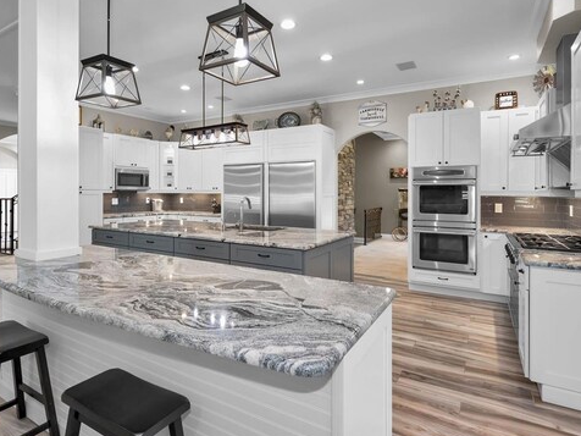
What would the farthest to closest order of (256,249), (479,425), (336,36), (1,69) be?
(1,69) → (336,36) → (256,249) → (479,425)

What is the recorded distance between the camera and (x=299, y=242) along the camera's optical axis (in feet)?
10.8

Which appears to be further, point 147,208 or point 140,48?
point 147,208

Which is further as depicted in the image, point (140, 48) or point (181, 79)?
point (181, 79)

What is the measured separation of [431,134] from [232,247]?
9.68ft

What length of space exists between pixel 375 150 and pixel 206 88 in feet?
22.5

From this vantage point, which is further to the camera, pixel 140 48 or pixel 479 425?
pixel 140 48

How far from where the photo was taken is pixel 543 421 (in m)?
2.23

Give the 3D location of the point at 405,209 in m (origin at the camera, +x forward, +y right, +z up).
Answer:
(10.89, 3.22, 0.24)

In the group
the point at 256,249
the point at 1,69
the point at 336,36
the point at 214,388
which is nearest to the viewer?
the point at 214,388

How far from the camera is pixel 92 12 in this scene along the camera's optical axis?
3.44 meters

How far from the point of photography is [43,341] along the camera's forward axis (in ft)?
5.84

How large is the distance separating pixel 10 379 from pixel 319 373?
2.26 metres

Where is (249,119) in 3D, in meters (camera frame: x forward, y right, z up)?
(7.16, -0.77, 1.84)

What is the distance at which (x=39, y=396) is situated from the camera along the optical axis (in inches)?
74.3

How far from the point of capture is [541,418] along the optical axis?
2.27 meters

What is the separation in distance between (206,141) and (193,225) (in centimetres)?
108

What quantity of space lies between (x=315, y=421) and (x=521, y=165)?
4.52m

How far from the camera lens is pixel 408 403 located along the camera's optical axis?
2.38 metres

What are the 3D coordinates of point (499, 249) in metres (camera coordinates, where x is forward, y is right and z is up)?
(4.49, 2.39, -0.36)

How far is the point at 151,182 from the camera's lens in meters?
7.26

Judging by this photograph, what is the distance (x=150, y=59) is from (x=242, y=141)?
1.59 m

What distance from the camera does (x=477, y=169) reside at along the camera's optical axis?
459 centimetres
